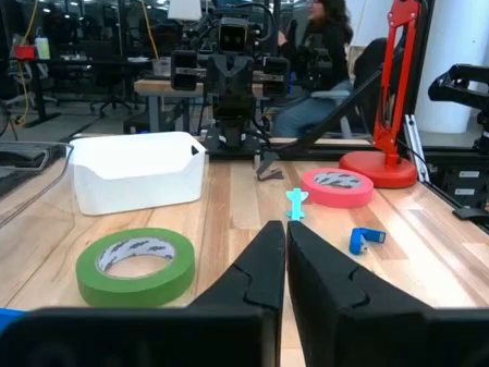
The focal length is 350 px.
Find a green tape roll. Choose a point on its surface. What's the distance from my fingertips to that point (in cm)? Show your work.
Where the fingertips would meet: pixel (286, 236), depth ≈ 11.0 cm
Green tape roll: pixel (107, 291), depth ≈ 32.0 cm
Forward = object depth - fingertip depth = 32.0 - 11.0 = 21.0 cm
Right of the fingertips ≈ -14.4 cm
Down from the fingertips ≈ 8.7 cm
Straight-line distance = √(forward² + right² + down²) = √(21.0² + (-14.4)² + 8.7²) = 26.9 cm
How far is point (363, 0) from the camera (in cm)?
447.8
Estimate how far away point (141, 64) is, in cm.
387.5
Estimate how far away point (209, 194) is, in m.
0.58
